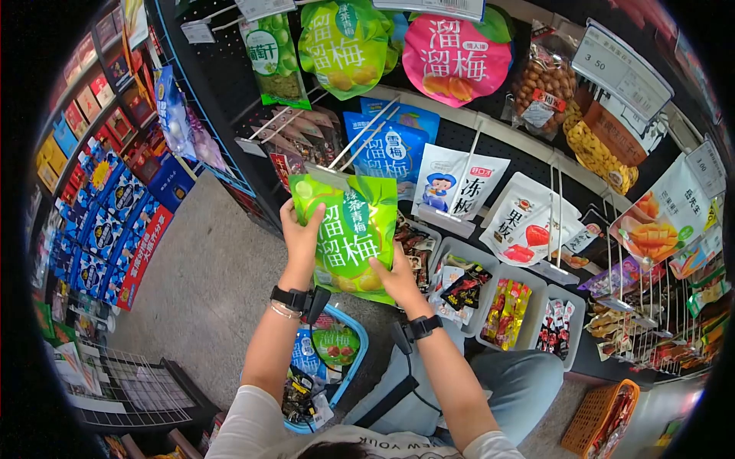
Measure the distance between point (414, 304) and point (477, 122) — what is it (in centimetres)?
38.6

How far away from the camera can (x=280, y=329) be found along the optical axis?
326 millimetres

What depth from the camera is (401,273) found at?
395mm

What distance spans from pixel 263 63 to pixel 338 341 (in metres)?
0.79

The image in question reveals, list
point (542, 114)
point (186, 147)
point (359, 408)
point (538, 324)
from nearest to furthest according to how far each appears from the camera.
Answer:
point (542, 114) < point (186, 147) < point (359, 408) < point (538, 324)

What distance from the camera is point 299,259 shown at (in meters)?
0.36

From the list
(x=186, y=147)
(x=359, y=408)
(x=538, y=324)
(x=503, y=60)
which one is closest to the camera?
(x=503, y=60)

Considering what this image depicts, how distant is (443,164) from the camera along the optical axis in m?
0.44

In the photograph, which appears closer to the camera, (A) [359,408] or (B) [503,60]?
(B) [503,60]

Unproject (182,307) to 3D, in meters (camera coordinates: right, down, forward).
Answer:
(-1.099, 0.427, 0.886)

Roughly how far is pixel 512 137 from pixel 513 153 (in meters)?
0.08

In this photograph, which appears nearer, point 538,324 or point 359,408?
point 359,408

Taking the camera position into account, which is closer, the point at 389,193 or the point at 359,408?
the point at 389,193

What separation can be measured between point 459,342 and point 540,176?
444 millimetres

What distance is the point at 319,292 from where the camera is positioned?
398mm

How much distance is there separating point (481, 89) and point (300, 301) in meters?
0.44

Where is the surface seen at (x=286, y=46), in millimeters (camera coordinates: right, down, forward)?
(-160, -302, 276)

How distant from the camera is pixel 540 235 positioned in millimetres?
427

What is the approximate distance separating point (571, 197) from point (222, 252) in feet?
4.86

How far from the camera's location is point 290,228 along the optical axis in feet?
1.26

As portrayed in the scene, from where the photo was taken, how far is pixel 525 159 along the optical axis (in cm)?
48.0

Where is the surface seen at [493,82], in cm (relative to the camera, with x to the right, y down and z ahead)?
(15.7, -21.2, 26.5)

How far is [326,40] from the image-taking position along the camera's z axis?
232 mm
